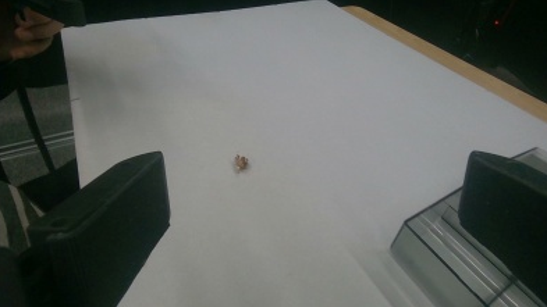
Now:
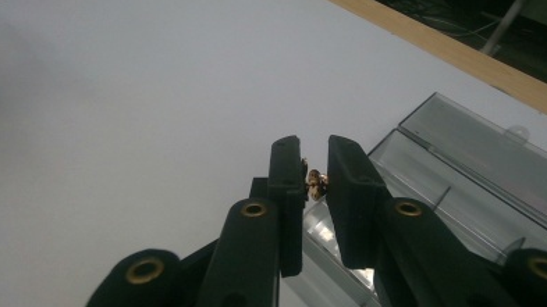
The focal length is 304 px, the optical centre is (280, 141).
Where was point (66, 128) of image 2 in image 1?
[190, 114]
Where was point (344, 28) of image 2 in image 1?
[437, 79]
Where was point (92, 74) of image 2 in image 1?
[214, 79]
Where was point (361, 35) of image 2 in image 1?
[454, 87]
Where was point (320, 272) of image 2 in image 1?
[410, 283]
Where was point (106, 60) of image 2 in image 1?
[226, 71]
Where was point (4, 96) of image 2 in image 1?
[148, 83]
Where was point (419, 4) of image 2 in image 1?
hidden
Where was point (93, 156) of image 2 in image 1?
[210, 139]
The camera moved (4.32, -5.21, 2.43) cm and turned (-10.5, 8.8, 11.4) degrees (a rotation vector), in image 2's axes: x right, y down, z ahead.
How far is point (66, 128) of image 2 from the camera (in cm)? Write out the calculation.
Same point in image 1: (190, 114)
Lens distortion: small
Corrected for the turn = (190, 114) rotated by (10.5, -8.8, -11.4) degrees = (123, 78)
Disparity in x = 123 - 66 = 57 px
Pixels from centre = 123 - 280 = -157 px
Depth = (focal length * move right - pixels from centre * move ahead) / disparity = (304 * 4.32 - (-157) * 2.43) / 57 = (1313.28 - (-381.51)) / 57 = 1694.79 / 57 = 29.7 cm
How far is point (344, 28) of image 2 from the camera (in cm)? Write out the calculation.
Same point in image 1: (437, 79)
Lens distortion: small
Corrected for the turn = (437, 79) rotated by (10.5, -8.8, -11.4) degrees = (369, -2)
Disparity in y = -2 - 28 = -30 px
Pixels from centre = -2 - 141 = -143 px
Depth = (focal length * move down - pixels from centre * move ahead) / disparity = (304 * (-5.21) - (-143) * 2.43) / (-30) = (-1583.84 - (-347.49)) / (-30) = -1236.35 / (-30) = 41.2 cm
